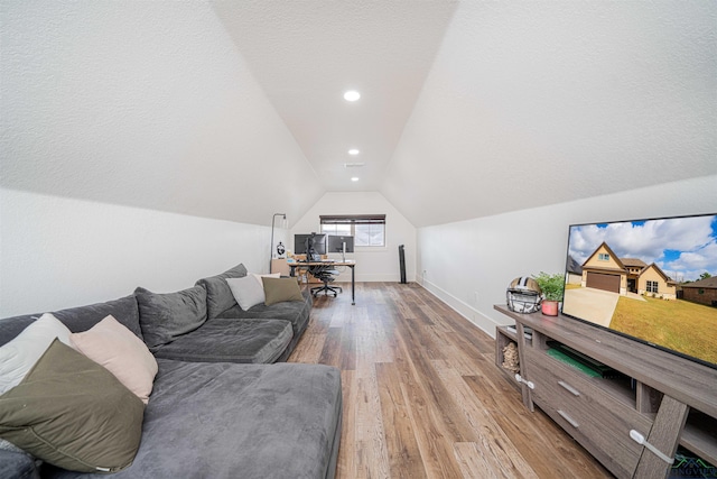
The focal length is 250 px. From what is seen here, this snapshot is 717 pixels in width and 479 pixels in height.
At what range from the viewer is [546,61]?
1290mm

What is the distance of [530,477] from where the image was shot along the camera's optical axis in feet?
4.14

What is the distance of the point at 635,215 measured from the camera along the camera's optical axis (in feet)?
5.13

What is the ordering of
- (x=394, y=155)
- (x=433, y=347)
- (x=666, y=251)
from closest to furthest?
(x=666, y=251)
(x=433, y=347)
(x=394, y=155)

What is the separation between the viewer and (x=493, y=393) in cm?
193

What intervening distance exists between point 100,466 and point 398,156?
3856 mm

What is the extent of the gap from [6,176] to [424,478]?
2.71m

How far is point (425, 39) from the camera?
1.64 m

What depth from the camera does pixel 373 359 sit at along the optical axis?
2508mm

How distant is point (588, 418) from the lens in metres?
1.30

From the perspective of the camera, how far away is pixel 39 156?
134cm

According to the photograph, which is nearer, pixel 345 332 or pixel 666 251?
pixel 666 251

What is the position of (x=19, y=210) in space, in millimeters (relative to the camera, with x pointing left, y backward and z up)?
(1963, -1438, 169)

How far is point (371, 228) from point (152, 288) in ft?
17.2

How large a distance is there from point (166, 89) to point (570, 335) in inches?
111

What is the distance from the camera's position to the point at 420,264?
6.50 meters

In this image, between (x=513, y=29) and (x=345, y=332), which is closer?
(x=513, y=29)

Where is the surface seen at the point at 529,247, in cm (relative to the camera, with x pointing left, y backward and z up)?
(-169, -246, -8)

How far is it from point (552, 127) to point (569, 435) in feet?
6.23

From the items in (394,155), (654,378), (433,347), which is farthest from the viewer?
(394,155)

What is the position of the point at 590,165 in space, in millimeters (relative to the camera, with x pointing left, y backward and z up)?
(-1487, -1588, 473)

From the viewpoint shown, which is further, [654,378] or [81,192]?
[81,192]

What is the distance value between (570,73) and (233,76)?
6.93 feet
